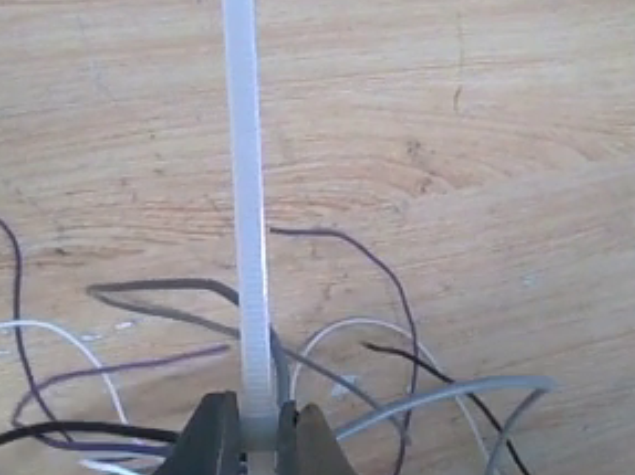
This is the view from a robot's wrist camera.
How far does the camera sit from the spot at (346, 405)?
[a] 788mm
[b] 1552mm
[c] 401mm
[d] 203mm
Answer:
c
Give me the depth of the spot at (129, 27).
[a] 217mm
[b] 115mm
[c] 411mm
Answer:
c
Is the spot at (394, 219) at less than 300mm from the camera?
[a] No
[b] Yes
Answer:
a
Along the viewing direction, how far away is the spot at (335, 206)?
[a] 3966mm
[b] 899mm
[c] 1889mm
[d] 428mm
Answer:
d
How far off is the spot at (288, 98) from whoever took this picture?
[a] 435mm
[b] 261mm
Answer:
a
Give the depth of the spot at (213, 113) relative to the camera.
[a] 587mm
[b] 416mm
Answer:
b
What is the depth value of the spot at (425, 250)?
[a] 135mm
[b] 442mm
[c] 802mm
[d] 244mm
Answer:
b
